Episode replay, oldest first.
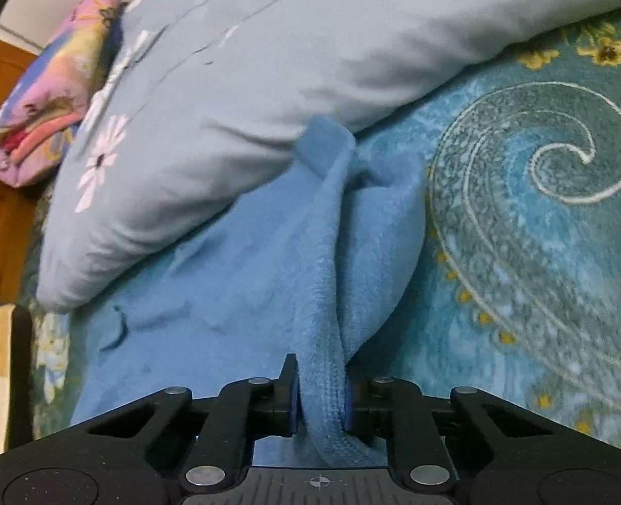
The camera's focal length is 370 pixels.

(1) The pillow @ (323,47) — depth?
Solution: 26.0 centimeters
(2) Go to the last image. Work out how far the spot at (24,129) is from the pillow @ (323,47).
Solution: 95.7 centimeters
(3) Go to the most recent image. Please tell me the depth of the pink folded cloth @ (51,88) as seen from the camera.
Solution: 70.9 centimeters
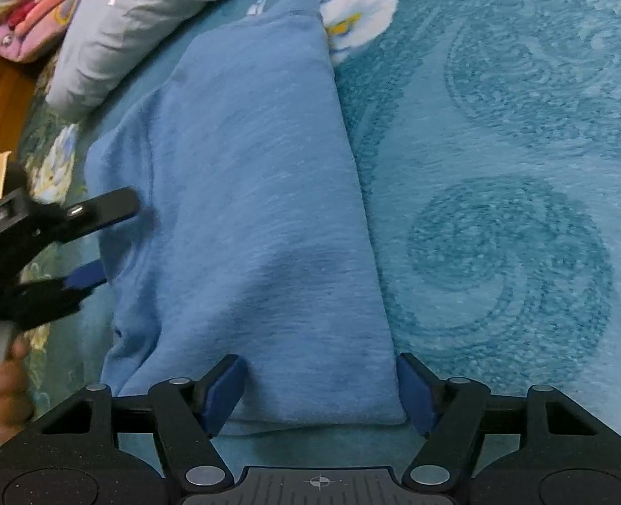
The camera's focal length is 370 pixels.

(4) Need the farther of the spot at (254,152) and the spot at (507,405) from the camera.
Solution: the spot at (254,152)
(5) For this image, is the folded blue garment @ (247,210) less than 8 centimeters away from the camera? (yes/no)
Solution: no
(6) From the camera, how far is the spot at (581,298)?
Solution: 11.7 centimeters
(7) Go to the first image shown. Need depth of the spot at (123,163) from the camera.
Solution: 39.9 centimeters
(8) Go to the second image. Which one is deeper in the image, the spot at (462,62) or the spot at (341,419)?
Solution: the spot at (462,62)
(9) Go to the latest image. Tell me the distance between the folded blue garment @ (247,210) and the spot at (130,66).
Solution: 33.2 centimeters
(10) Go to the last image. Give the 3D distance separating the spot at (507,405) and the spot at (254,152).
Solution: 13.3 centimeters
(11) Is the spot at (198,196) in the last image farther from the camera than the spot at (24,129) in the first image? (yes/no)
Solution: no
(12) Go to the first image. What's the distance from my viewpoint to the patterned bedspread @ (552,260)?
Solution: 16.8 centimeters
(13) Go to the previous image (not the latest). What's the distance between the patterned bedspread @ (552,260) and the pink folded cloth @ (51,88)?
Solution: 102.5 centimeters
